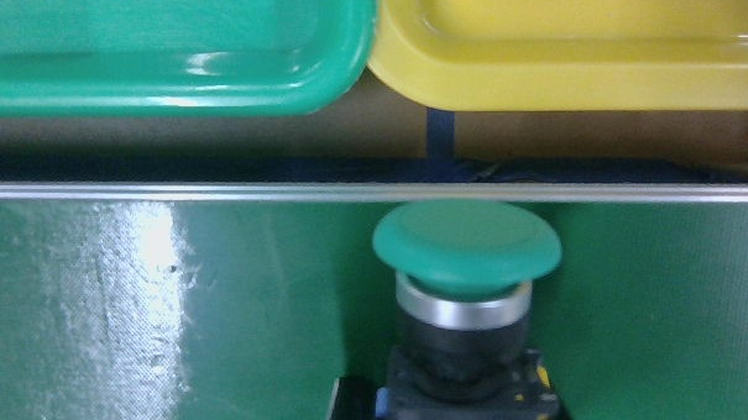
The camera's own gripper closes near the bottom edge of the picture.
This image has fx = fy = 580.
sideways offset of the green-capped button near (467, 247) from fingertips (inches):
right 0.1
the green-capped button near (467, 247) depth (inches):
4.7
